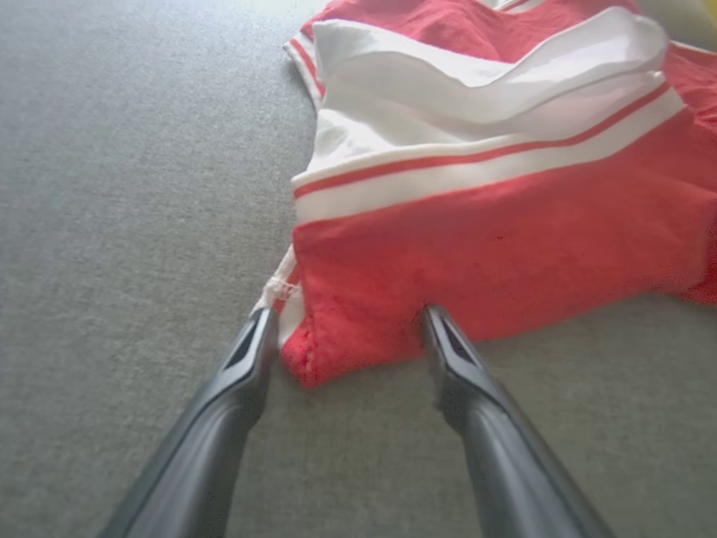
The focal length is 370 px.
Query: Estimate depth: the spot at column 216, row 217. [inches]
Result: 4.7
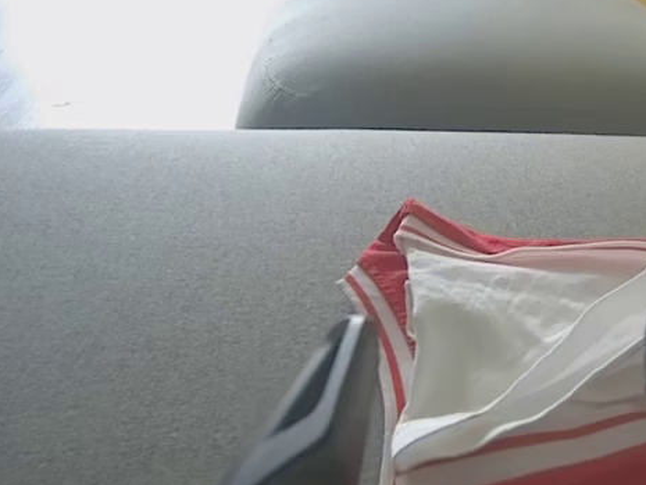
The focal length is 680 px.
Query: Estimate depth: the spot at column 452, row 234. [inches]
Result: 11.8
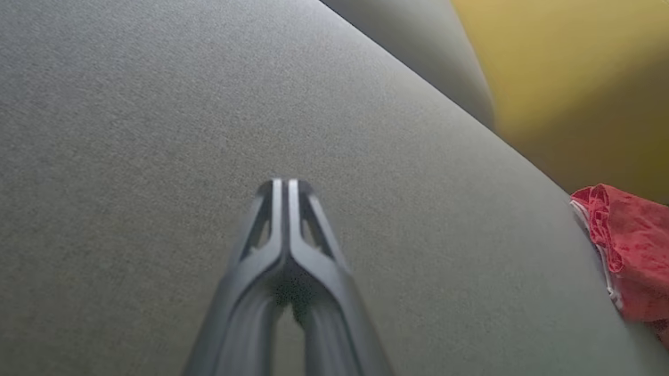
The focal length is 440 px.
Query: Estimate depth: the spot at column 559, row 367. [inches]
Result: 13.6
